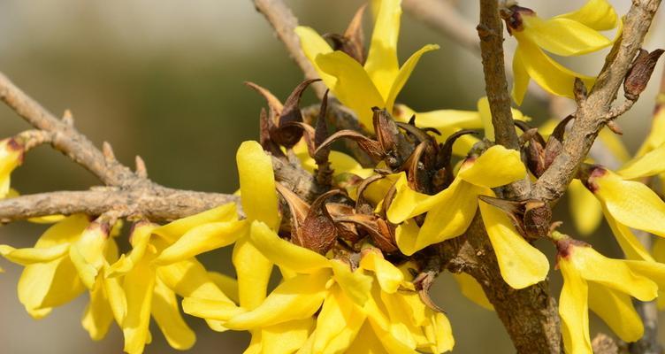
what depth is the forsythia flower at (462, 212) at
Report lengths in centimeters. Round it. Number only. 19
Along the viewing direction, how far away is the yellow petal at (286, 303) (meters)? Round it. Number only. 0.18
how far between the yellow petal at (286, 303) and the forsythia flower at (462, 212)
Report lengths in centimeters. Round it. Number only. 3
